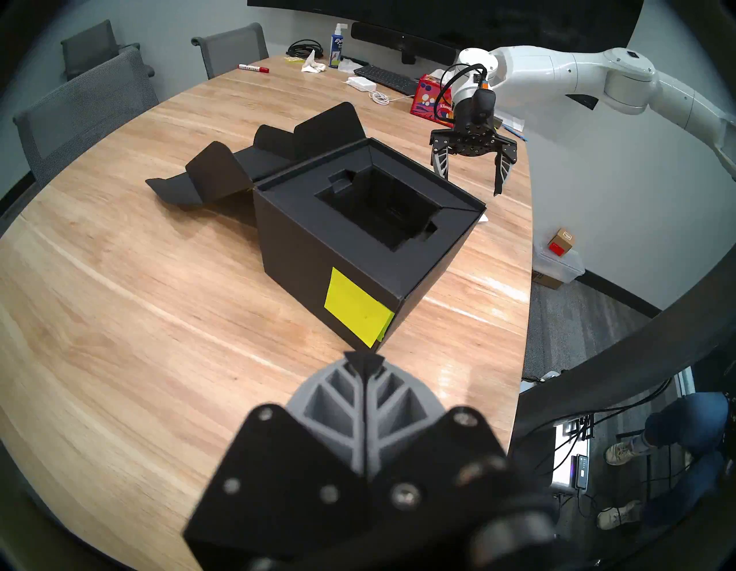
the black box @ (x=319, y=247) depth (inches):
11.6
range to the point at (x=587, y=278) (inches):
67.5
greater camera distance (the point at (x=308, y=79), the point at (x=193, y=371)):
point at (x=308, y=79)
